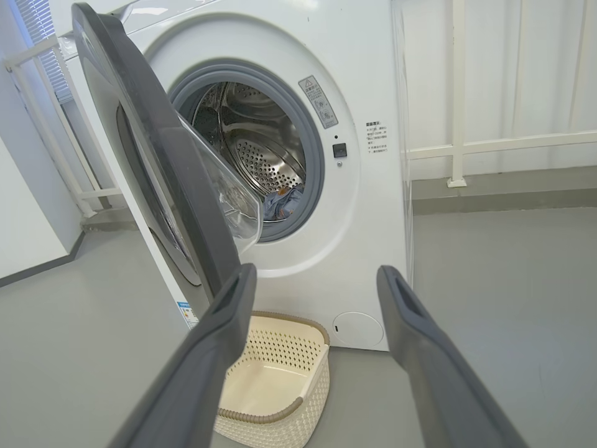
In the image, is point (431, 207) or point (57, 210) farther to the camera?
point (57, 210)

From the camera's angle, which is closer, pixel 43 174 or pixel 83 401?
pixel 83 401

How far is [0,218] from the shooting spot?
138.3 centimetres

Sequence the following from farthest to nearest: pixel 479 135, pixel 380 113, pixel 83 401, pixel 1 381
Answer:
1. pixel 479 135
2. pixel 1 381
3. pixel 83 401
4. pixel 380 113

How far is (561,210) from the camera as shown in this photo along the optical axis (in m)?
1.009

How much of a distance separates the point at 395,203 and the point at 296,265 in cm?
23.3

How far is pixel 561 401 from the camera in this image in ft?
1.553

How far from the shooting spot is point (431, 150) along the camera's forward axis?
1.129m

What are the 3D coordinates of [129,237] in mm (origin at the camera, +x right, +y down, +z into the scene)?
(-929, 75, 1696)

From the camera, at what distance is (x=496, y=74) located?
3.394 ft

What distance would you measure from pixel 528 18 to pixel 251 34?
103.4cm

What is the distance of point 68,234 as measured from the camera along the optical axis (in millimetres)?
1605

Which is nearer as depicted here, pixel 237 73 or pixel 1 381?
pixel 237 73

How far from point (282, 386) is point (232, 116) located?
664mm

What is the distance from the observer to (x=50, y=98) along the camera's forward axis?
168.4 centimetres

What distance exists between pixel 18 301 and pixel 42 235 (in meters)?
0.334

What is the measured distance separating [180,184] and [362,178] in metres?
0.311

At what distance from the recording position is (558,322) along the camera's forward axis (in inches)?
24.13

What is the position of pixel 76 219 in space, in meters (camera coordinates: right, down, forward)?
(-1.266, -0.022, 1.754)

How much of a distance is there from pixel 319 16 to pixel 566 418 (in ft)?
2.294

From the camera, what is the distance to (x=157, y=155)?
0.227 meters

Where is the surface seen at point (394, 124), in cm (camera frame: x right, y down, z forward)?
(13.5, -13.9, 42.7)

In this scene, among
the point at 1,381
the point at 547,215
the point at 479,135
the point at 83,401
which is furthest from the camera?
the point at 479,135
